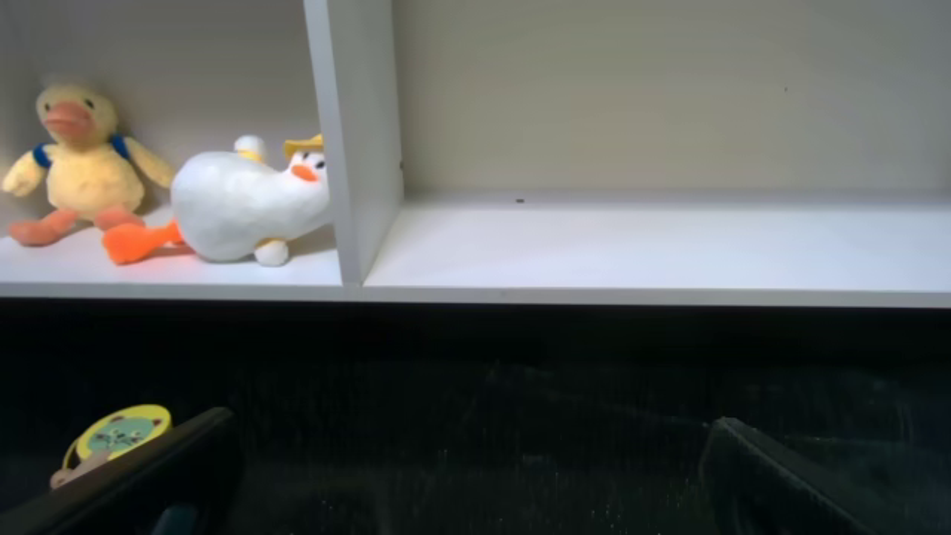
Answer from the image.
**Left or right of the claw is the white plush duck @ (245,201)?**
left

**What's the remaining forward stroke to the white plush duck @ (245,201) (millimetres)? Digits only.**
235

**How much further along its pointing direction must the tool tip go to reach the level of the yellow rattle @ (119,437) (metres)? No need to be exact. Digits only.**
0.14

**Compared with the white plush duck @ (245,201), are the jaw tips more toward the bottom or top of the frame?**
bottom

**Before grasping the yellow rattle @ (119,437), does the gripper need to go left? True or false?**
true

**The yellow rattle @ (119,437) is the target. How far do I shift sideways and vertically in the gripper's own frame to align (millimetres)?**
220 to the left and 156 down

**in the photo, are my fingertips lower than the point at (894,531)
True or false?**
false

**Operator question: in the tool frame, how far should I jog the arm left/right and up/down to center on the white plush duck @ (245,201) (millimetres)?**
158 to the left and 39 down

